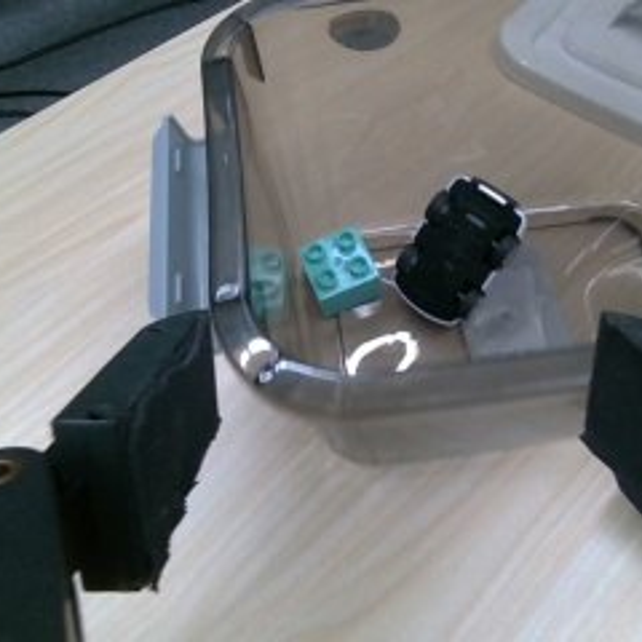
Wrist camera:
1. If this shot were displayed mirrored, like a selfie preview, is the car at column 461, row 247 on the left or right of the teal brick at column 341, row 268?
left
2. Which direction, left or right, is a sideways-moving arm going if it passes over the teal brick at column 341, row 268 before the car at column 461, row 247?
right
